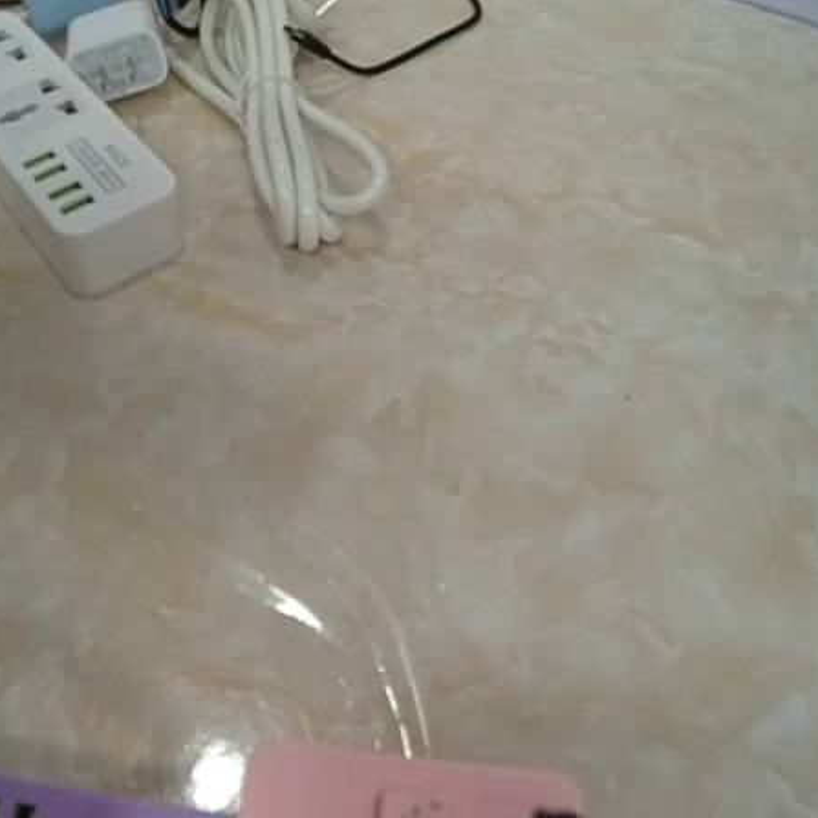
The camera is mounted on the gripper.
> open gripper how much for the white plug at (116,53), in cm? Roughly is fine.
Close to 4 cm.
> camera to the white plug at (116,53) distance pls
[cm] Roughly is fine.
Depth: 38 cm.
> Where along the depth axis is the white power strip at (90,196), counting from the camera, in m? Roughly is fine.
It's roughly 0.32 m from the lens.
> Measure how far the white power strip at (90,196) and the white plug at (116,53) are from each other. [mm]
I get 92 mm.
